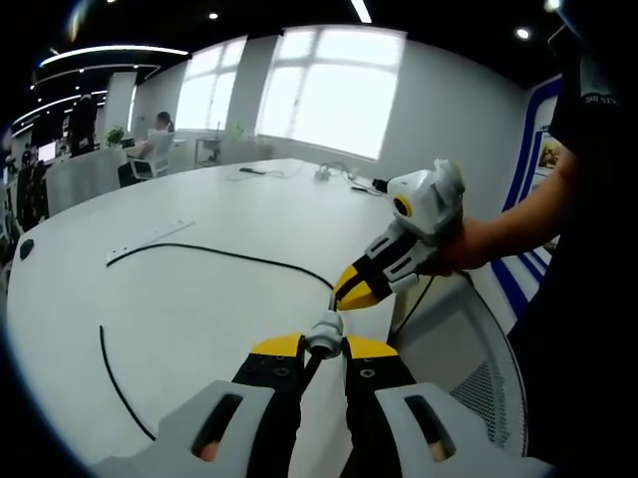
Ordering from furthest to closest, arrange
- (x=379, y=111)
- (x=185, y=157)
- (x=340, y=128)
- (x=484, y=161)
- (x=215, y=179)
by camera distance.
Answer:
(x=185, y=157) → (x=340, y=128) → (x=379, y=111) → (x=484, y=161) → (x=215, y=179)

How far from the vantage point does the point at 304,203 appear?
2.904 feet

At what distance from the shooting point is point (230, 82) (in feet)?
8.506

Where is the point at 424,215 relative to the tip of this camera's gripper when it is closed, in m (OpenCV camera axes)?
(0.096, -0.084, 0.074)

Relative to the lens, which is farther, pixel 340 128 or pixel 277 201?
pixel 340 128

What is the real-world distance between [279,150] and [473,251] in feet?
9.376

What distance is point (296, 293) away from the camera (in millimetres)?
401

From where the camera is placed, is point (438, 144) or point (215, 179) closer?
point (215, 179)

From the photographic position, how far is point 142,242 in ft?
1.294

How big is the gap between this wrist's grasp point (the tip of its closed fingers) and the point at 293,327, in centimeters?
23.2

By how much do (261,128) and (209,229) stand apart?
2.783 meters

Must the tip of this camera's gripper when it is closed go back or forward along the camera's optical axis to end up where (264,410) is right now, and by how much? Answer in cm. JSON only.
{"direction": "back", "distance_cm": 6.8}

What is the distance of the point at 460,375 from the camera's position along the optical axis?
18.5 centimetres

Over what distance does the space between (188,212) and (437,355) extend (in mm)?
749

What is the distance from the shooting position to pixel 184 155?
2910mm

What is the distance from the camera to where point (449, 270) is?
22.7 cm

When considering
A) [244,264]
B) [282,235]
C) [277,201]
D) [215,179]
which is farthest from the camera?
[215,179]

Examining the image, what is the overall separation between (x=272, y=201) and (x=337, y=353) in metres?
0.781

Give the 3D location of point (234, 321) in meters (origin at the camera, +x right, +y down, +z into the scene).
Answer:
(-0.143, 0.129, 0.305)

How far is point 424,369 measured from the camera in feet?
0.813

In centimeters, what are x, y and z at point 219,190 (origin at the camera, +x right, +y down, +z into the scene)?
(-44.8, -22.2, 82.1)

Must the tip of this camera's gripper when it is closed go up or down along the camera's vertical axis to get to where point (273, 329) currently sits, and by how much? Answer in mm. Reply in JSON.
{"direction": "down", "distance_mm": 82}

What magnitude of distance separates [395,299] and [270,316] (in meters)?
0.273

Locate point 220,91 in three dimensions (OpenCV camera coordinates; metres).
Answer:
(-1.824, -2.691, 2.722)

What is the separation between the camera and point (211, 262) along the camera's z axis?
1.364 ft

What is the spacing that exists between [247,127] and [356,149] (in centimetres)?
172.5

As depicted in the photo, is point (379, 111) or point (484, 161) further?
point (379, 111)
